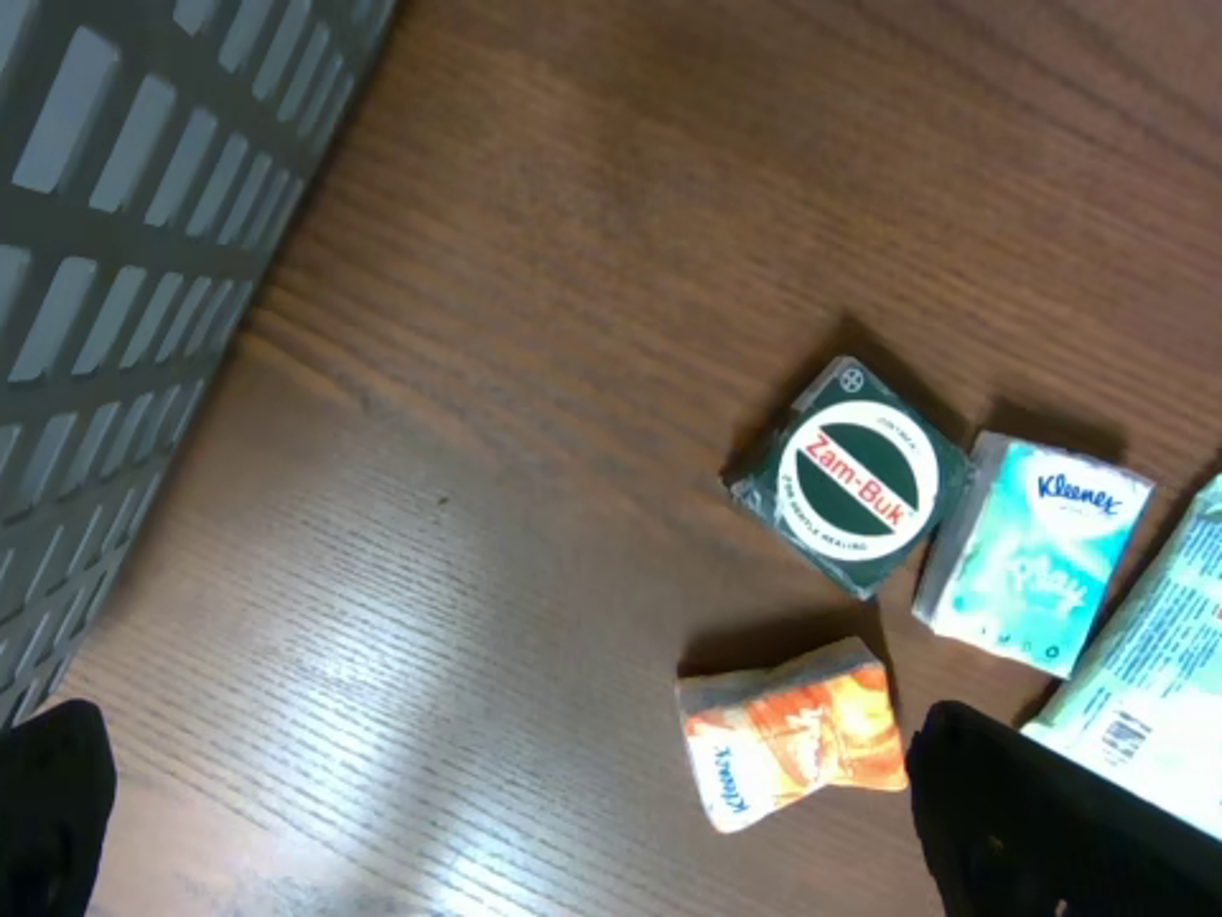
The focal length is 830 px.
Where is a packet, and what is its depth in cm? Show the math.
Location: (787, 727)
Endpoints: (690, 759), (890, 710)
Span in the image = sqrt((890 - 690)^2 + (759 - 710)^2) = 206 px
Physical span ≈ 7.2 cm
Depth = focal length * physical span / span in the image = 830 * 7.2 / 206 = 29.0 cm
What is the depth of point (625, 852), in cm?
33.7
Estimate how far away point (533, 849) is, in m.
0.339
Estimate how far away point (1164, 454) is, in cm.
30.7
